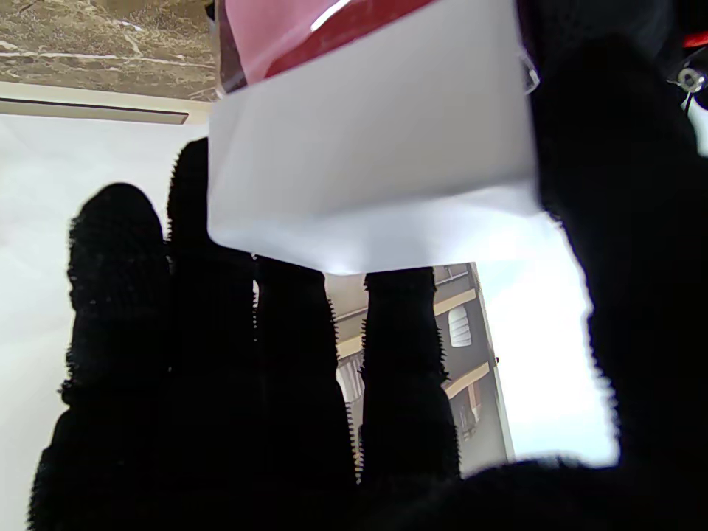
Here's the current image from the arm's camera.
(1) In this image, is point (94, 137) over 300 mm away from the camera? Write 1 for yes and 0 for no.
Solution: 1
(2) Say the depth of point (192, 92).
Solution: 506 mm
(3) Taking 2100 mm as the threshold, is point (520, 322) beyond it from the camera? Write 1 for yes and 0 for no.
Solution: 0
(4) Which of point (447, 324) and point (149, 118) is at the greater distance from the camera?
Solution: point (447, 324)
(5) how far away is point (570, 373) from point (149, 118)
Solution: 1149 mm
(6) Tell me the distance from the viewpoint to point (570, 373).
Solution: 1126 mm
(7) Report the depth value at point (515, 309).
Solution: 1169 mm
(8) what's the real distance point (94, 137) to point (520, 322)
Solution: 1089 mm
